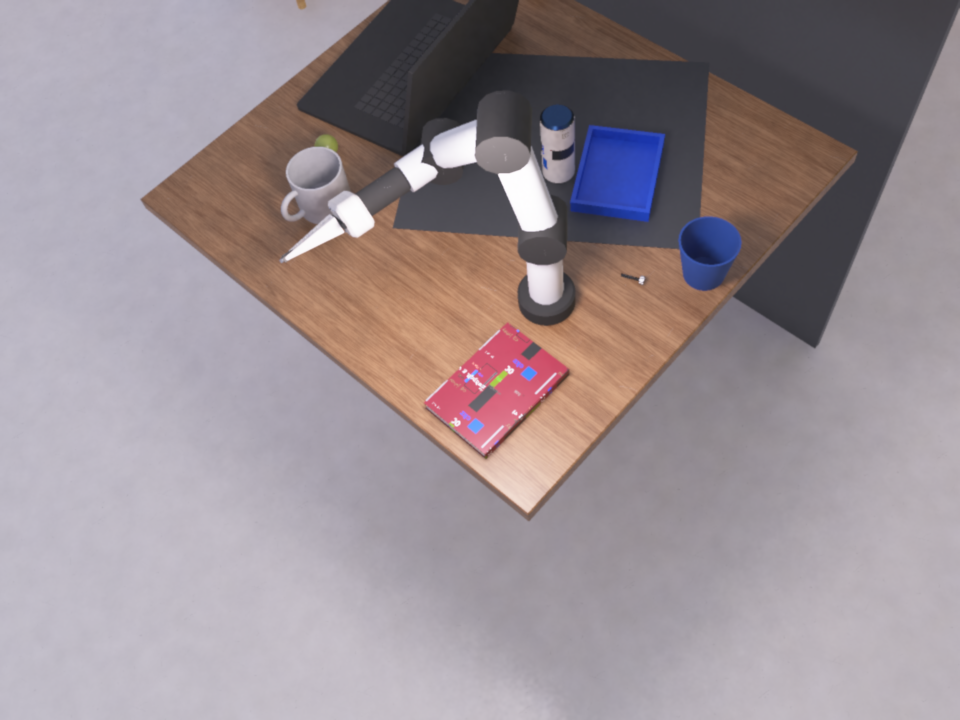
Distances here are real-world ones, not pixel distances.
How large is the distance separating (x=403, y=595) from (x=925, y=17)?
1528 mm

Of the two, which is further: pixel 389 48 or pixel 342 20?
pixel 342 20

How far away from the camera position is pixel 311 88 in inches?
69.39

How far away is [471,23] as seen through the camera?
158.1cm

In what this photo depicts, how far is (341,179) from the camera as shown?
157.2 cm

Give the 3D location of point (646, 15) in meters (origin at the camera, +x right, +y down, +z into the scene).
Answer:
(0.339, -0.700, 1.998)

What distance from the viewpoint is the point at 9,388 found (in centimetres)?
257.0

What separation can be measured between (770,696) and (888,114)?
46.20 inches

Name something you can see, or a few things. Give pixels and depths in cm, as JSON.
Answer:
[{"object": "mug", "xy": [314, 175], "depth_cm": 164.3}, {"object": "cup", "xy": [709, 250], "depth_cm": 150.7}]

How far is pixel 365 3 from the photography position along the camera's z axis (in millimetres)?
3169

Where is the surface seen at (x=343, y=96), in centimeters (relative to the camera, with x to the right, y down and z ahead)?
(-24.2, -46.8, 174.6)

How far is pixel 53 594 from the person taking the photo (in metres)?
2.281

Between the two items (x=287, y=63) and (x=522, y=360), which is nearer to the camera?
(x=522, y=360)

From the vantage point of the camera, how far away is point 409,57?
5.830ft

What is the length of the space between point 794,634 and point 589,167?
3.685ft

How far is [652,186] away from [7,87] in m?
2.436

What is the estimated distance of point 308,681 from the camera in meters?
2.131

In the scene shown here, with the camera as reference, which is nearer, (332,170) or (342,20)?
(332,170)
